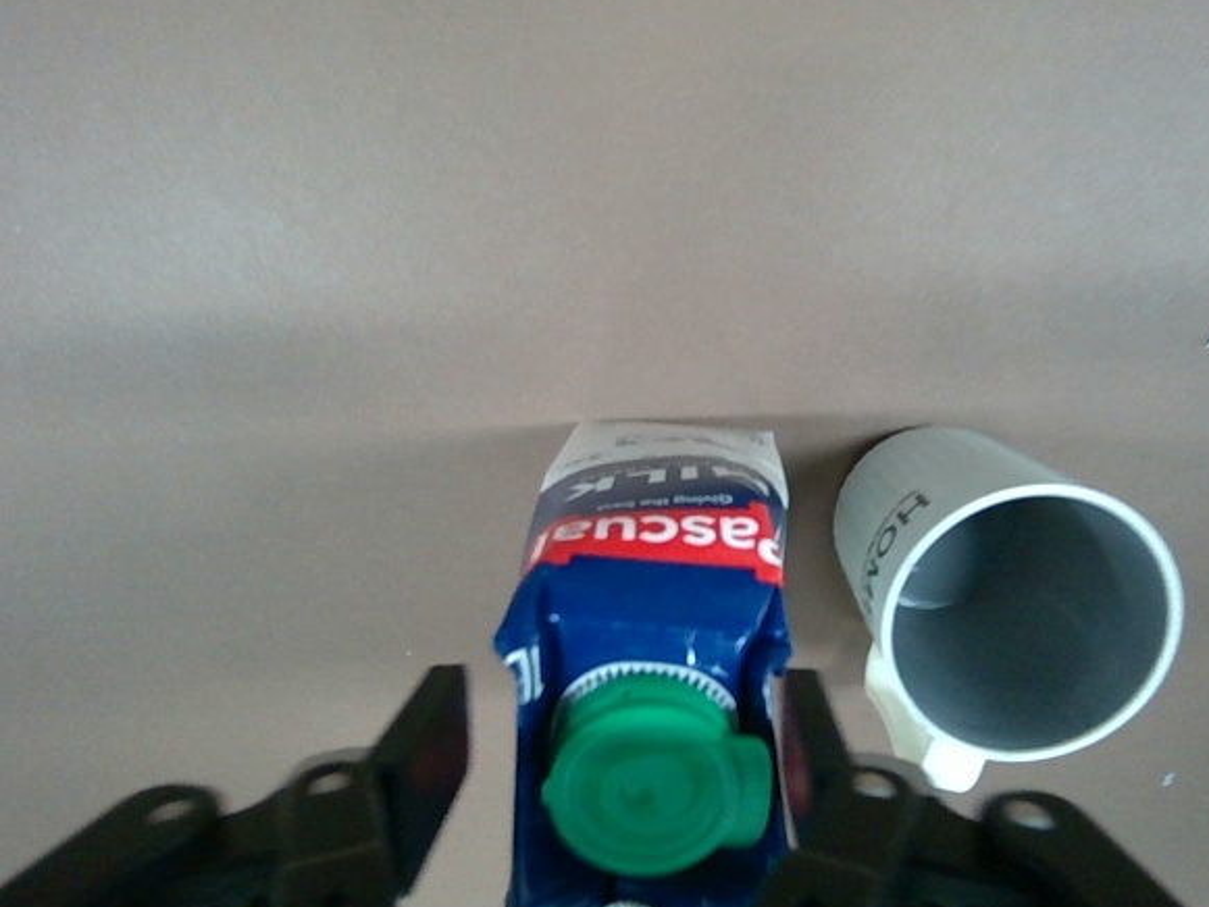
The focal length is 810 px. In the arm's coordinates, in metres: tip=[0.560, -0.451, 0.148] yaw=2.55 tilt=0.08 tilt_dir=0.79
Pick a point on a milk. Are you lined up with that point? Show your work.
Milk: pixel (656, 641)
Going straight down, the gripper lands at: (621, 736)
Error right in the image ≈ 0.009 m
Error up in the image ≈ 0.034 m
Image right, in the arm's axes = (cos(yaw), sin(yaw)) = (cos(2.55), sin(2.55)) = (-0.830, 0.558)
Image up, in the arm's axes = (-sin(yaw), cos(yaw)) = (-0.558, -0.830)
Move = error right × image right + error up × image up = 0.009 × (-0.830, 0.558) + 0.034 × (-0.558, -0.830) = (-0.026, -0.023) m
Target = tip + move = (0.560, -0.451) + (-0.026, -0.023) = (0.534, -0.474) m
Distance to move = √((-0.026)² + (-0.023)²) = 0.035 m
Lined up (within 0.02 m)? 0.035 ≥ 0.02, so no
